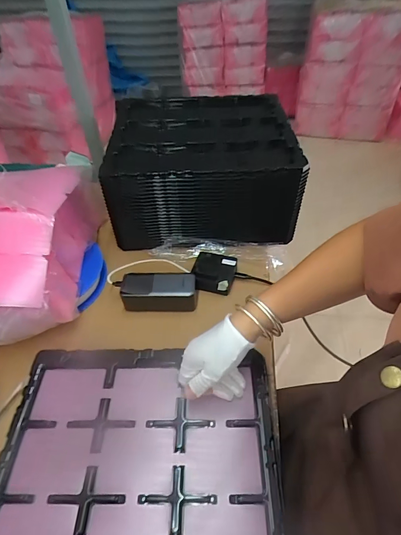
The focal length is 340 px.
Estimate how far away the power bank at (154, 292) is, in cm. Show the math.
Edges: (119, 292), (197, 292)
Real span ≈ 14.1 cm
Apparent span = 197 − 119 = 78 px
Depth = focal length × real span ÷ apparent span = 340 × 14.1 ÷ 78 = 61.5 cm
